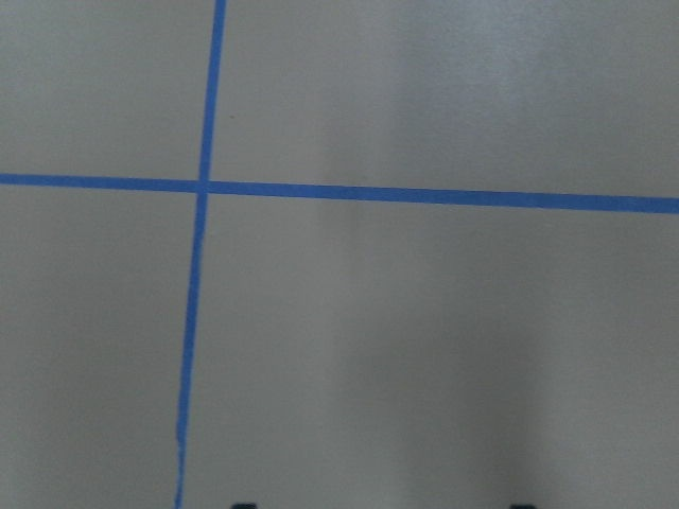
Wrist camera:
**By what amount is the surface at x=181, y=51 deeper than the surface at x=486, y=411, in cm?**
7.5 cm

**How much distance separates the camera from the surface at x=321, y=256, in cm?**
37.2 cm

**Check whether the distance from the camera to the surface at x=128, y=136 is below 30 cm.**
No

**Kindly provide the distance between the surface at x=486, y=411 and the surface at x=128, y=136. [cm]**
36.1 cm

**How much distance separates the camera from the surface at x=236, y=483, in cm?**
37.8 cm

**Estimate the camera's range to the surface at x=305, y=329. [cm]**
37.2 cm

